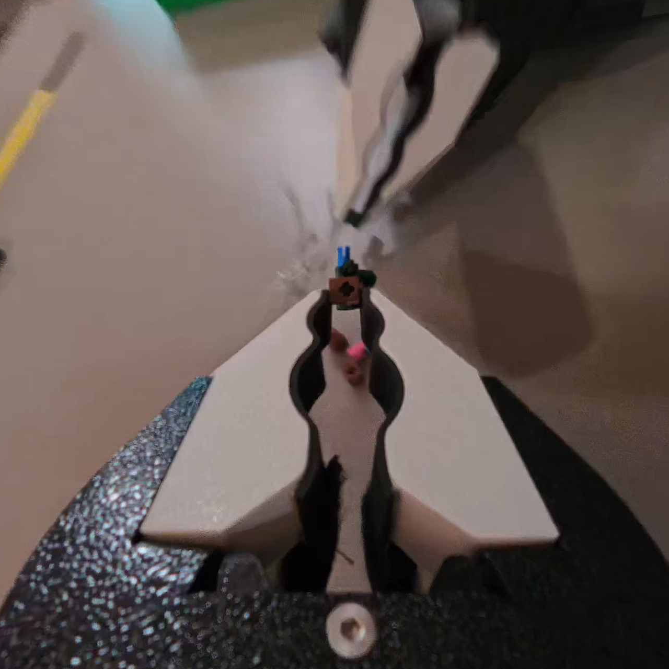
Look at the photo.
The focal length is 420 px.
Q: does the camera sit more than 3.9cm from the point at (439, 476)
A: yes
Q: How far back is the point at (90, 160) relative to the point at (342, 273), as seen by the camera?
A: The point at (90, 160) is more remote from the camera than the point at (342, 273) by 24.7cm.
Q: 10cm: is the point at (312, 250) farther than that from the camera?
A: yes
